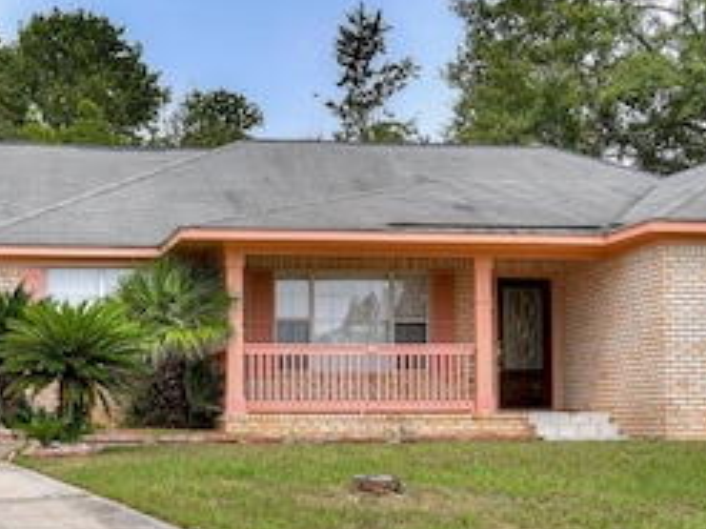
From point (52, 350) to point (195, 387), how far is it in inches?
130

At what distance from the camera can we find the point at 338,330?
59.7 feet

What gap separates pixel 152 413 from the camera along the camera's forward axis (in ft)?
55.4

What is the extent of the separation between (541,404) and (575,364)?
1.03 meters

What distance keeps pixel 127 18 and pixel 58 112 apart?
4215 millimetres

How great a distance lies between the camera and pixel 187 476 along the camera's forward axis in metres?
11.5

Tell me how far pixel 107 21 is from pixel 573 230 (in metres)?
32.9

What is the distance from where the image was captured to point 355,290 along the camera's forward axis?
722 inches

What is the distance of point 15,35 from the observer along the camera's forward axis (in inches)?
1803

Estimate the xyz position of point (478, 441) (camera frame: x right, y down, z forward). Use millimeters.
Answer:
(1461, 2072, 15369)

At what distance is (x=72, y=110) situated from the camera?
45.1 meters

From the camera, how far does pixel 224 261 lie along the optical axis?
658 inches

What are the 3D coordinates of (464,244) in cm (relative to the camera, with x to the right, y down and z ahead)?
(140, -25, 1662)

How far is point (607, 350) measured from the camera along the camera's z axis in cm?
1774

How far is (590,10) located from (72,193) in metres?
17.6

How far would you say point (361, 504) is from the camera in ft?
33.2

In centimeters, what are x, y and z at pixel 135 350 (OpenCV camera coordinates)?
(-238, 94, 1422)

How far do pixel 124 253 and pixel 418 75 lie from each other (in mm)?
26786
